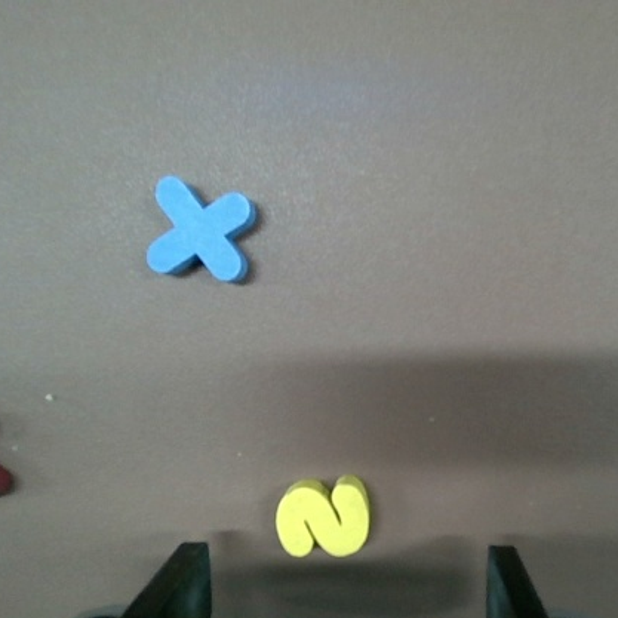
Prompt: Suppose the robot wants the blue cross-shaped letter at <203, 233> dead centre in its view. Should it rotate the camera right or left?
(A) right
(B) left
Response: B

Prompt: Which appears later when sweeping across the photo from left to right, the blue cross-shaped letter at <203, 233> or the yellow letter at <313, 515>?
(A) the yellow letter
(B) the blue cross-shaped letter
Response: A

